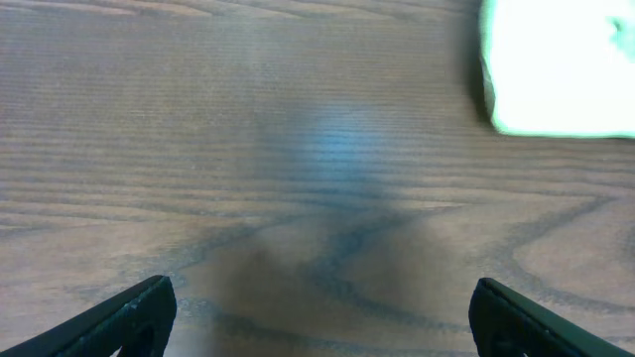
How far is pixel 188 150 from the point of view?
0.696ft

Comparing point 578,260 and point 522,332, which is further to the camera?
point 578,260

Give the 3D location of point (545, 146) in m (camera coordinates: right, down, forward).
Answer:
(0.169, -0.025, 0.241)

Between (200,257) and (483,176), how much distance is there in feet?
0.63

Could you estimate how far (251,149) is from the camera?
0.22 metres

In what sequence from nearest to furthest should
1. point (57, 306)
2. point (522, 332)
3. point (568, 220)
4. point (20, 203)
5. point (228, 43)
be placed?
point (522, 332)
point (57, 306)
point (20, 203)
point (568, 220)
point (228, 43)

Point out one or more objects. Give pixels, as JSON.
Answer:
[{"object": "cloth", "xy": [561, 68]}]

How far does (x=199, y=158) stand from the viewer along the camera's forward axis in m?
0.21

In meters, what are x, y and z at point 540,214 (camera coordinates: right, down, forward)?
(0.147, 0.024, 0.214)

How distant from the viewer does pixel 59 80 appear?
22.8cm

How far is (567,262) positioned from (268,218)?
0.621 feet

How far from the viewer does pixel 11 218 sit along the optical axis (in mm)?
183

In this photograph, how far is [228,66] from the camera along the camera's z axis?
0.25 meters

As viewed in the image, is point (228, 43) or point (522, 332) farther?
point (228, 43)

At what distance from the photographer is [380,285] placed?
0.18m

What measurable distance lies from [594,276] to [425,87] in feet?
0.56

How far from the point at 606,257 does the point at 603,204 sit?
0.04 meters

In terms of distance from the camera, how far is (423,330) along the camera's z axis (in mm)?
176
